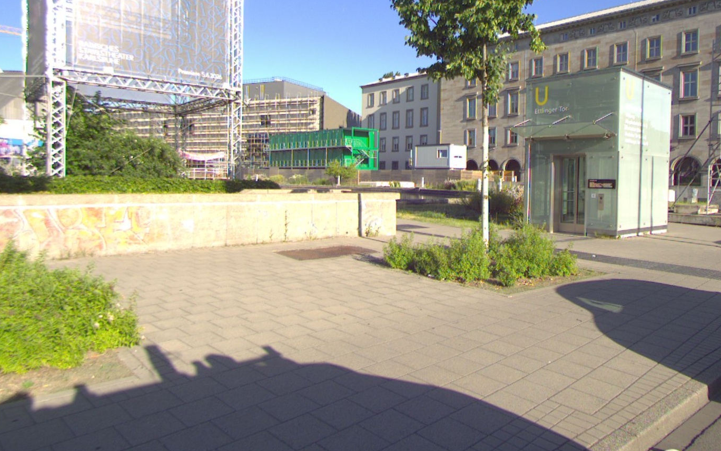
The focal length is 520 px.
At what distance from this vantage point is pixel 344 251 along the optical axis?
30.5 feet

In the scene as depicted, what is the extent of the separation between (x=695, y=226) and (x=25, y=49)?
22.1 m

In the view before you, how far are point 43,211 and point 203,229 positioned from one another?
2369mm

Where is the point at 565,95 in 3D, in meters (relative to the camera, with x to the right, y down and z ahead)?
(5.62, -3.42, 13.84)

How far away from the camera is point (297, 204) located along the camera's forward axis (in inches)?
414

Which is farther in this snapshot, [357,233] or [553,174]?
[553,174]

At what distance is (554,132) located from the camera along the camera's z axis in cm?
1404

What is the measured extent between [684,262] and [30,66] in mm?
18383

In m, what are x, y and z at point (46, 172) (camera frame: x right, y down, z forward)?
(-8.02, -1.35, 13.86)

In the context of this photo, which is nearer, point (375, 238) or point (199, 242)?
point (199, 242)

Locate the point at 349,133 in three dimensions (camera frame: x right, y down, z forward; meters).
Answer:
(-1.48, -13.09, 76.61)

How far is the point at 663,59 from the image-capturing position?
171 ft

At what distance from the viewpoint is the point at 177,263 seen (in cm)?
764

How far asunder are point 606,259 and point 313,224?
5.62m

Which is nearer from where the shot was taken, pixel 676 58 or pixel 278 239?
pixel 278 239

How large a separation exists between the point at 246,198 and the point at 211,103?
914cm

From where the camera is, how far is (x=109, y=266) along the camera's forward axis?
7393 millimetres

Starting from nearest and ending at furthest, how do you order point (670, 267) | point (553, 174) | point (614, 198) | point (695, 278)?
point (695, 278)
point (670, 267)
point (614, 198)
point (553, 174)

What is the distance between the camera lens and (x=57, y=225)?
8.02 metres

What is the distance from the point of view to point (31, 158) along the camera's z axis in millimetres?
15792

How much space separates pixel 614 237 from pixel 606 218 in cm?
61

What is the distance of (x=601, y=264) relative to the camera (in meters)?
8.65

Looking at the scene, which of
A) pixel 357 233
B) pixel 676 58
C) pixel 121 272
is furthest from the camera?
pixel 676 58
